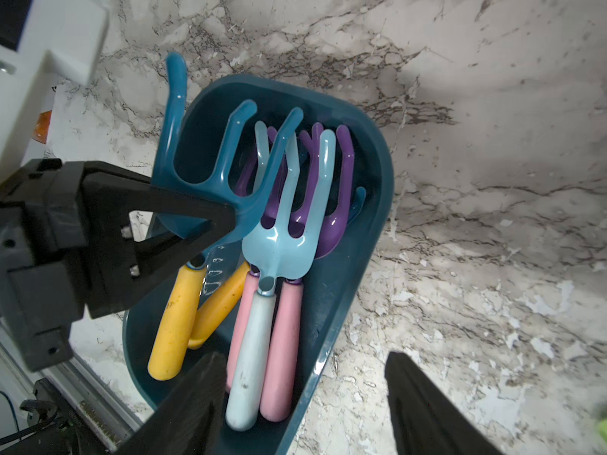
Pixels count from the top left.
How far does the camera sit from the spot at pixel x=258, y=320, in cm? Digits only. 17.5
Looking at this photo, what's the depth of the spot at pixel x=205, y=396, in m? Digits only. 0.080
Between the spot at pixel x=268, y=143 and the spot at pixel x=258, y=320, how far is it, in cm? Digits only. 11.6
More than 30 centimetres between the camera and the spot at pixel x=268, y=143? Nope.
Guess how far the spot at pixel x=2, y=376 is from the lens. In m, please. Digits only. 0.425
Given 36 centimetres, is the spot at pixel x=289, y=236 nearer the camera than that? Yep.
